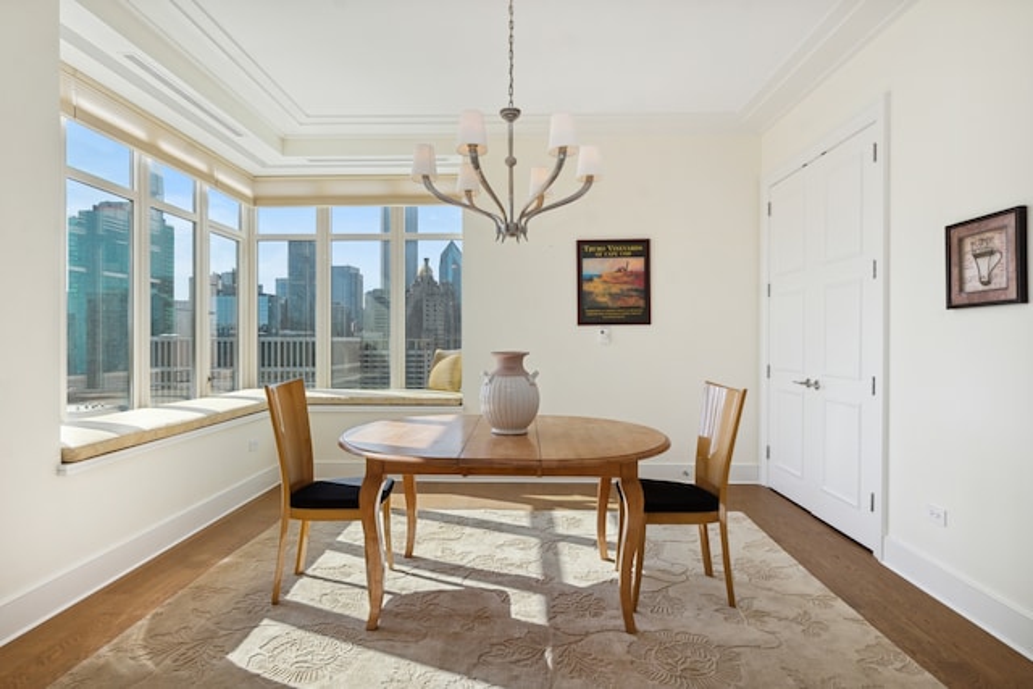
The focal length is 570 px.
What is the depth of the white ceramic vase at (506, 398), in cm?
249.2
